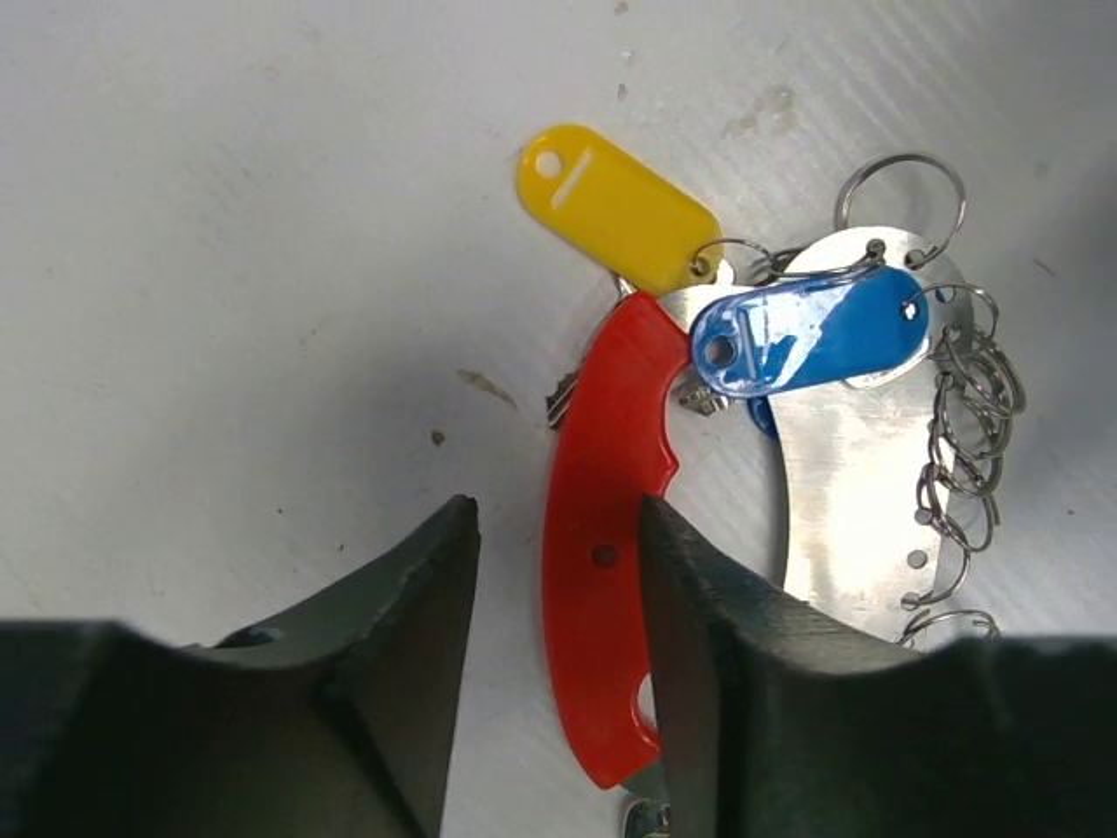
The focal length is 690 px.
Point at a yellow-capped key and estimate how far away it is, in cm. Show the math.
Location: (583, 187)
Endpoints: (527, 149), (711, 276)
Size in pixels = √((711 - 527)² + (276 - 149)²) = 224 px
Real size ≈ 4.8 cm
Depth = focal length · real size / size in pixels = 690 · 4.8 / 224 = 14.8 cm
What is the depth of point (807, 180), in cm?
14.8
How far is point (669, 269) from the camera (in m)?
0.147
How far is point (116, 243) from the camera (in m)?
0.149
